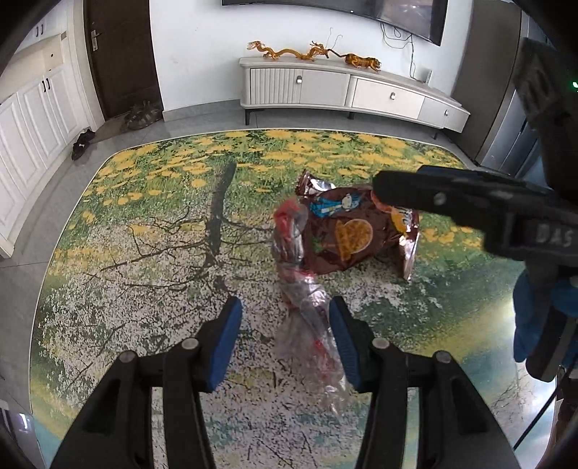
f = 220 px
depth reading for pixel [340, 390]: 0.108 m
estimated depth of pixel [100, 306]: 0.124 m
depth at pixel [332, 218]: 0.150 m
